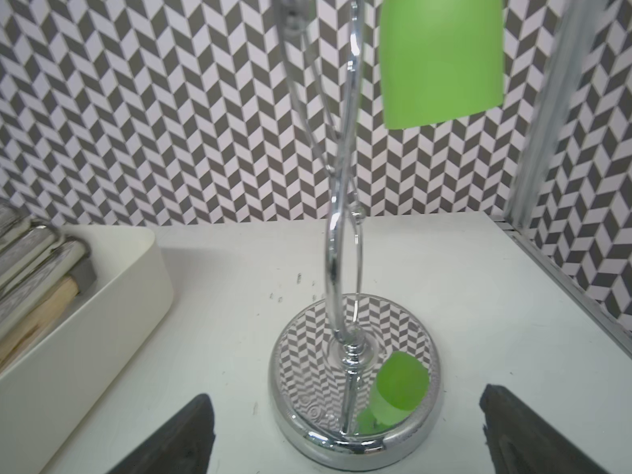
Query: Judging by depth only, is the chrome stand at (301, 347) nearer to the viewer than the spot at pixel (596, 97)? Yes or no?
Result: Yes
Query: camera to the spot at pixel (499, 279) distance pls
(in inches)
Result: Approximately 13.2 in
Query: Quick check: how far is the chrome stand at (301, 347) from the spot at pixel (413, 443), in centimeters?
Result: Approximately 10.4 cm
